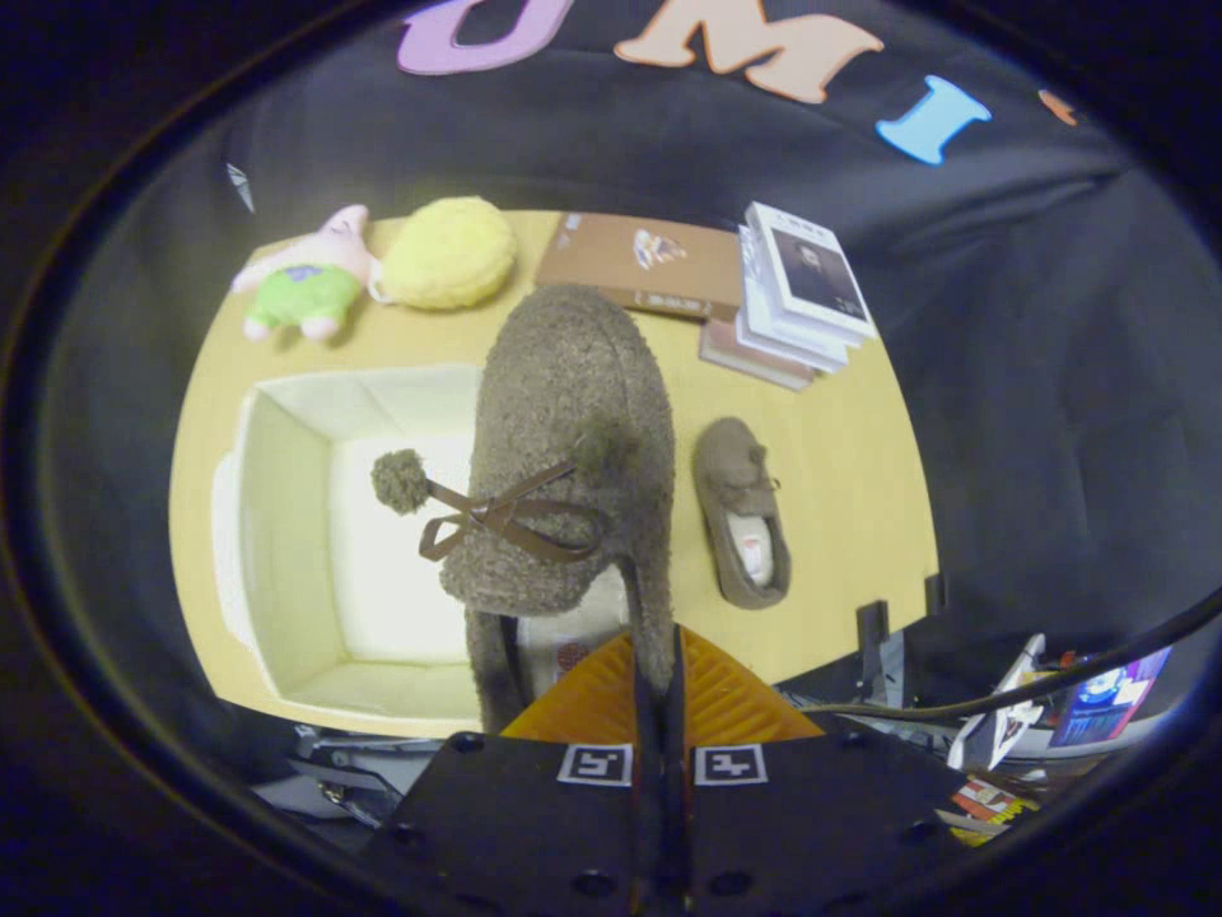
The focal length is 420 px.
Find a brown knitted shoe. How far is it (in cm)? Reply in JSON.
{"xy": [736, 488], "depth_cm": 40.6}
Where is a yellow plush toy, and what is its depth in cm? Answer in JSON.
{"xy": [447, 265], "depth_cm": 34.8}
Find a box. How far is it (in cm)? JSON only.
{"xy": [656, 263], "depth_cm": 46.8}
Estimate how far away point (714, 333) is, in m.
0.500
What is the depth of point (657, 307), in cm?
48.2
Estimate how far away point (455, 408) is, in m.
0.315
